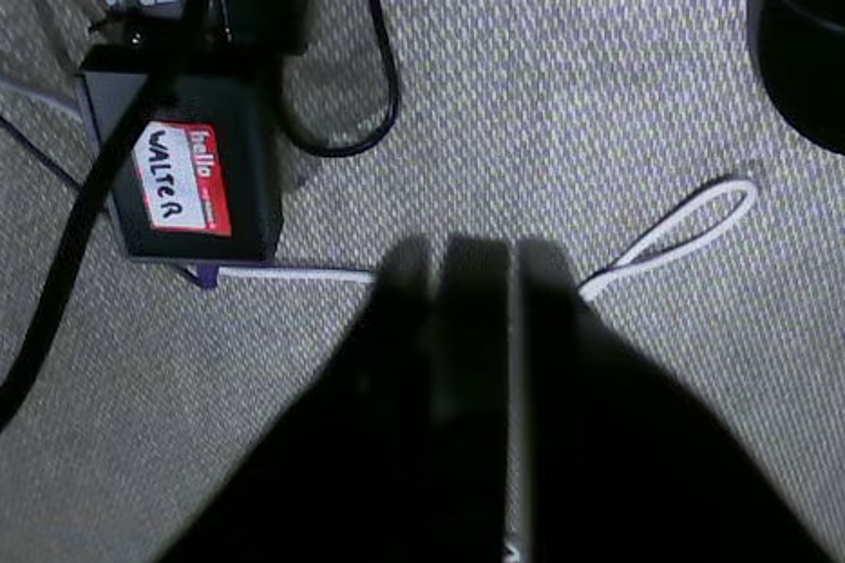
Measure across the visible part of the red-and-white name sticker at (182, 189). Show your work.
Actual size ≈ 7.0 cm
Edges: (173, 122), (188, 232)
Size in pixels = √((188 - 173)² + (232 - 122)²) = 111 px
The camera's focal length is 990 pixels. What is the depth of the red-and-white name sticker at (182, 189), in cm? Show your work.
Depth = focal length · actual size / size in pixels = 990 · 7.0 / 111 = 62.4 cm
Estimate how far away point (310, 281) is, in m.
0.756
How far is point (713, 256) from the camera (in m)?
0.746
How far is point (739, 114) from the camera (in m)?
0.660
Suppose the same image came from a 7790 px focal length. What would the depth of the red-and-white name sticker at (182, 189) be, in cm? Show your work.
Depth = focal length · actual size / size in pixels = 7790 · 7.0 / 111 = 491.3 cm
